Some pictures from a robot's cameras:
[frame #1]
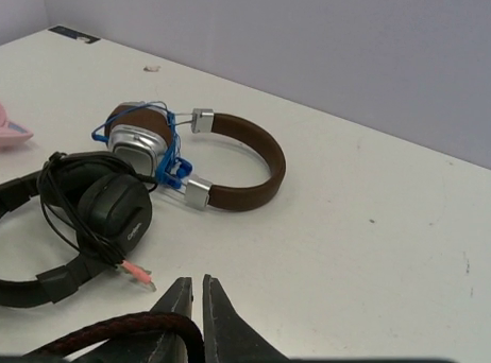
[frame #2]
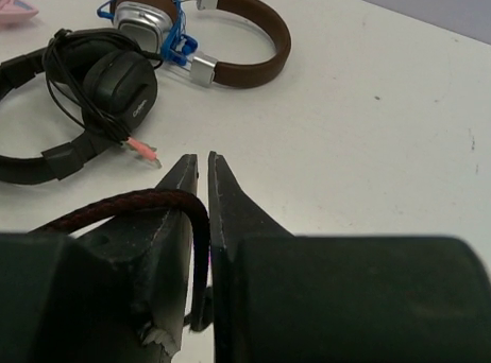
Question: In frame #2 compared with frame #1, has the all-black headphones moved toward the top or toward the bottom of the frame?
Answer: toward the top

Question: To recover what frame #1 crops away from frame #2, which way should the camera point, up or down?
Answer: down

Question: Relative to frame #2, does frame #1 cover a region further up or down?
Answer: up

